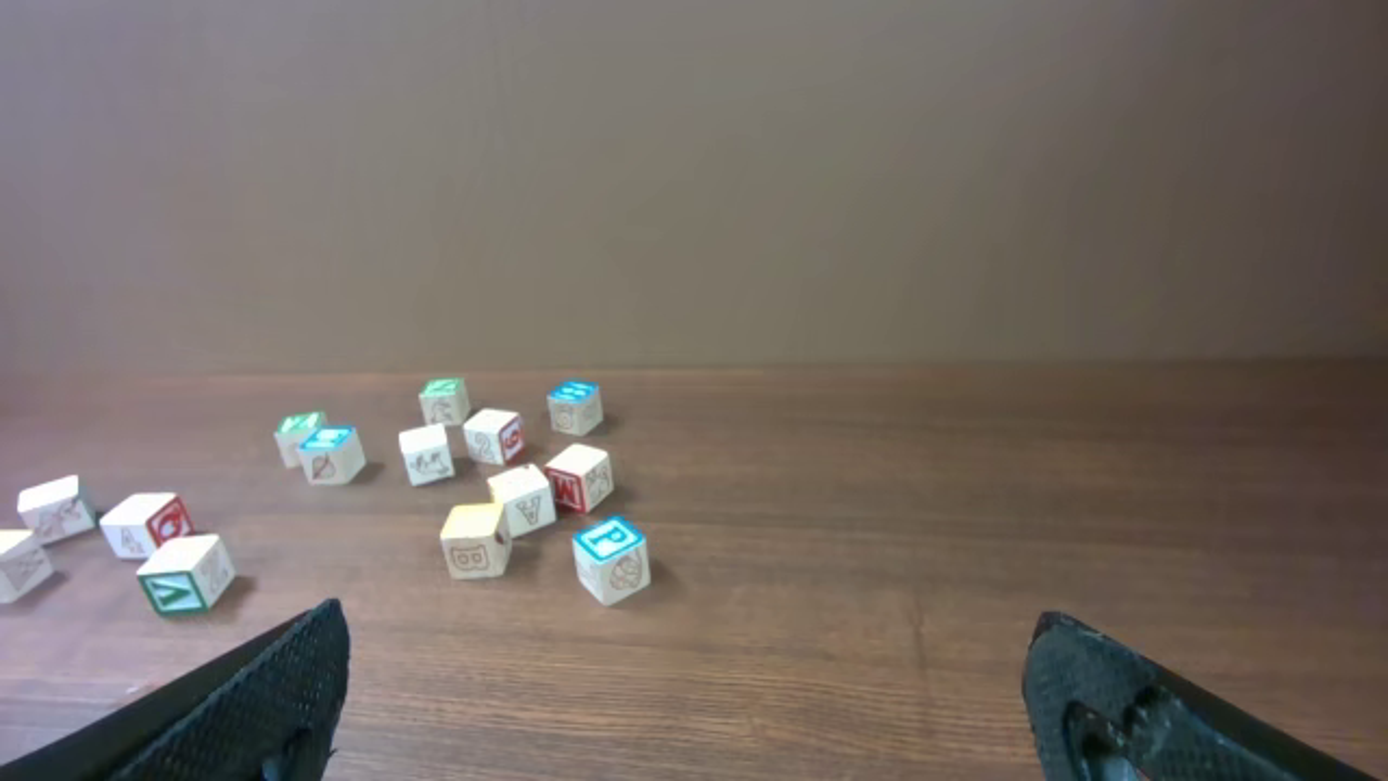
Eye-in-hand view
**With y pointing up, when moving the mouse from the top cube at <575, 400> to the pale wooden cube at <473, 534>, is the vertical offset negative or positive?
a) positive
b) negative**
b

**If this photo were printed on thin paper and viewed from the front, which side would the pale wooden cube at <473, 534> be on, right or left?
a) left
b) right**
a

